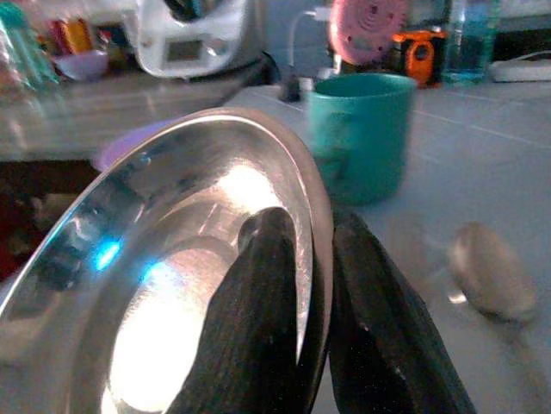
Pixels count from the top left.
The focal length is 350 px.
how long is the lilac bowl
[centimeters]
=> End to end, the lilac bowl spans about 13.0 centimeters.
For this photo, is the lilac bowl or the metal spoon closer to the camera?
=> Between the lilac bowl and the metal spoon, the one more in the foreground is the metal spoon.
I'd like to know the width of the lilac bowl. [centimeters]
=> To fit around the lilac bowl, the fingers should spread 7.6 centimeters.
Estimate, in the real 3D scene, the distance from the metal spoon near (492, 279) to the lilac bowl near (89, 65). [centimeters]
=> A string stretched from the metal spoon near (492, 279) to the lilac bowl near (89, 65) would measure 109.4 centimeters.
